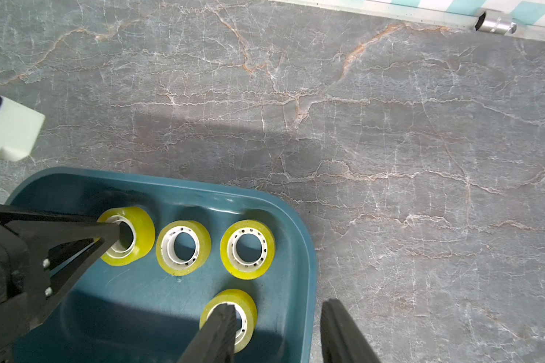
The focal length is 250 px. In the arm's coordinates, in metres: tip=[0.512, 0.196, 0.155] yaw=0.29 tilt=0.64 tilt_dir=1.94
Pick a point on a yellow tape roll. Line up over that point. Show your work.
Yellow tape roll: at (233, 296)
Going straight down, the gripper lands at: (288, 270)
Offset right in the image ≈ -0.047 m
Offset up in the image ≈ -0.018 m
Image right, in the arm's axes = (cos(yaw), sin(yaw)) = (cos(0.29), sin(0.29)) = (0.958, 0.286)
Image up, in the arm's axes = (-sin(yaw), cos(yaw)) = (-0.286, 0.958)
Move = offset right × image right + offset up × image up = -0.047 × (0.958, 0.286) + (-0.018) × (-0.286, 0.958) = (-0.040, -0.031) m
New position = tip + move = (0.512, 0.196) + (-0.040, -0.031) = (0.472, 0.165) m
Distance to move = √((-0.040)² + (-0.031)²) = 0.051 m
Lined up before moving (within 0.02 m)? 0.051 ≥ 0.02, so no
